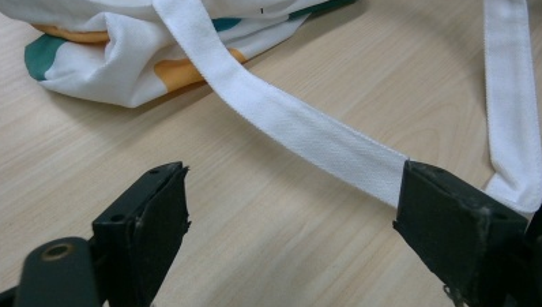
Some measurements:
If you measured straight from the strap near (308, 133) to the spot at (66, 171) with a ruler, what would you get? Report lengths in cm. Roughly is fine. 13 cm
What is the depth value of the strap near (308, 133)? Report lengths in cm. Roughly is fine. 15 cm
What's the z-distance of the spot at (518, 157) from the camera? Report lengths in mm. 169 mm
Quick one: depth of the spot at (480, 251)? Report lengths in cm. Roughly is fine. 6 cm
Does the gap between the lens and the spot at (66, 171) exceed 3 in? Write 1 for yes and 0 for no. 1
